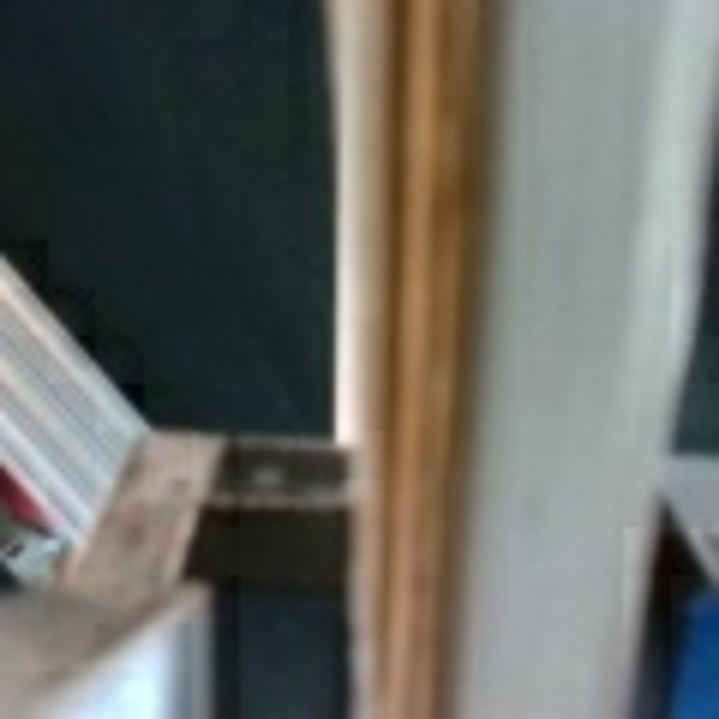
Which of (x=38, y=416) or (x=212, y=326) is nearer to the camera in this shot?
(x=38, y=416)

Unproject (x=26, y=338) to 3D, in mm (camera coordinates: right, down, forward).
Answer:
(-154, -21, 390)

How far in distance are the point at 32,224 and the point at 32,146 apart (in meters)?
0.055

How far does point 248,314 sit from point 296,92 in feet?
0.499

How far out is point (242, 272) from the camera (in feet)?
1.860

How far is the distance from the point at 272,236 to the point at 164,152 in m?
0.078

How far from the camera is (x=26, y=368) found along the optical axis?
38.6 cm

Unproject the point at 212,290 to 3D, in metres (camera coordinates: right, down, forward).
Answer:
(-0.113, -0.062, 0.582)

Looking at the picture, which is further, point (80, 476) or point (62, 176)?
point (62, 176)

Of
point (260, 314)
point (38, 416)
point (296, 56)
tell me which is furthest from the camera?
point (260, 314)

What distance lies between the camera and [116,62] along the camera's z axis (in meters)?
0.510

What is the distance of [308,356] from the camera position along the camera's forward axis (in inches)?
23.20

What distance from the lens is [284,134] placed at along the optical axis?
50.4 centimetres

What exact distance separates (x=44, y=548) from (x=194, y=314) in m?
1.278

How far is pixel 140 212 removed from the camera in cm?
56.3

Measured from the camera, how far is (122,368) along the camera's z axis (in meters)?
0.645

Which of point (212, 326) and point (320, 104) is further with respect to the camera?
point (212, 326)

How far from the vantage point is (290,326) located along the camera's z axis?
580 millimetres

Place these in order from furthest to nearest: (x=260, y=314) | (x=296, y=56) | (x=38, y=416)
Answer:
(x=260, y=314), (x=296, y=56), (x=38, y=416)

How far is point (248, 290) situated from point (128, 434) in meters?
0.192

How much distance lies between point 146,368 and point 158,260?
0.302 ft

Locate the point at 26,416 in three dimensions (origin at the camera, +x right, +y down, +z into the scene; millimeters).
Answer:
(-150, 12, 380)

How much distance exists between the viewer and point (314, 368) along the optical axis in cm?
59.4
